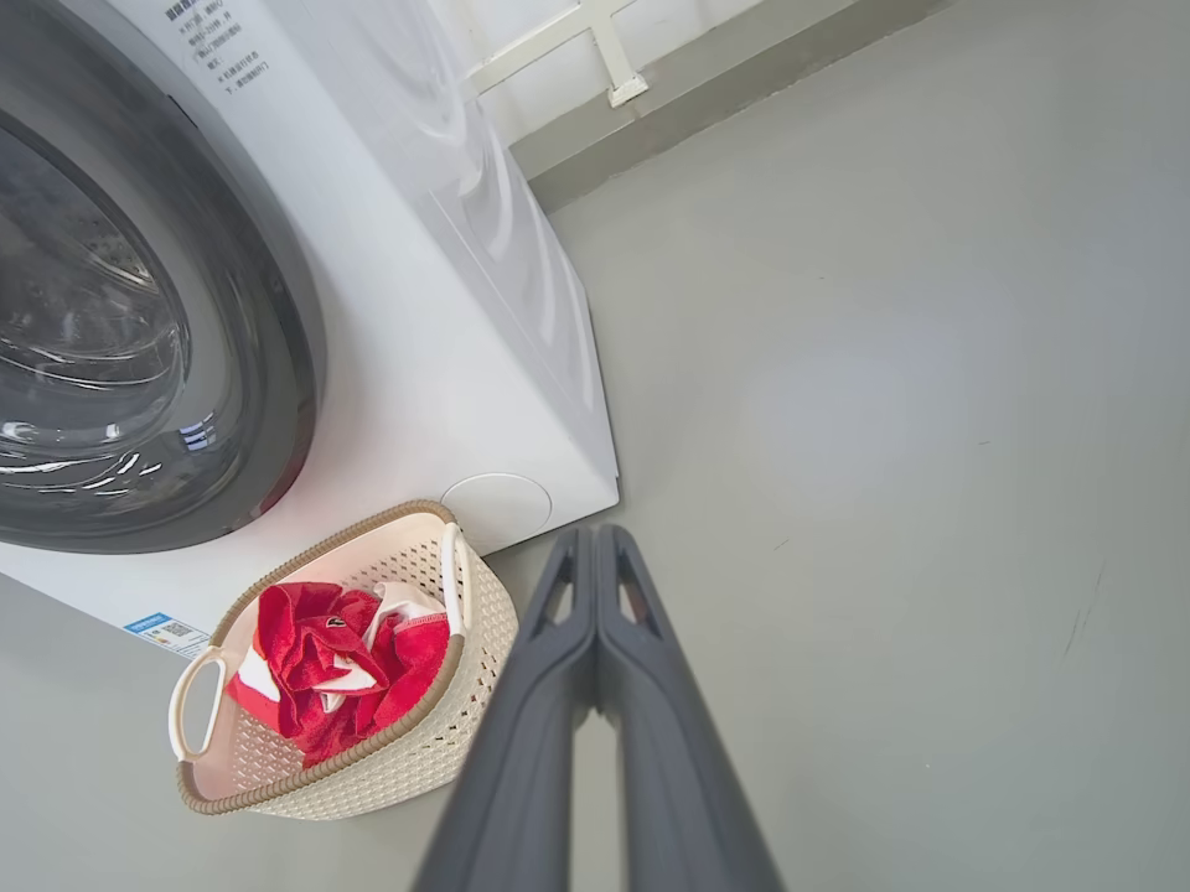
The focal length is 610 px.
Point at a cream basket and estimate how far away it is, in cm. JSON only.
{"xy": [407, 546], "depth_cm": 56.0}
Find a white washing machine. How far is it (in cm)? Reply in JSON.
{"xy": [186, 323], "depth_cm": 38.5}
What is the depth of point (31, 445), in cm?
47.1
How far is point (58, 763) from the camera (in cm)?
77.0
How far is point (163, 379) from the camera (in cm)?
45.0
